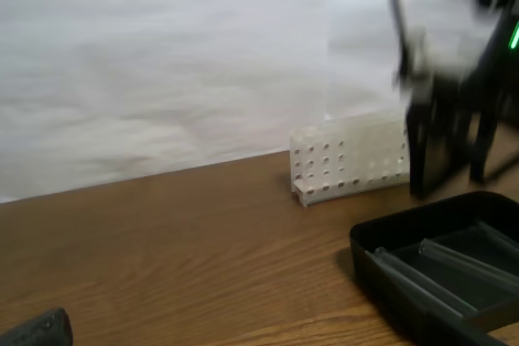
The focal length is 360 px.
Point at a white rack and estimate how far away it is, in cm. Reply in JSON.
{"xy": [349, 153], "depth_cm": 47.2}
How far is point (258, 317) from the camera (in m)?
0.326
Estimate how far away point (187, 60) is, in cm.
55.7
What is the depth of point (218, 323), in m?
0.325
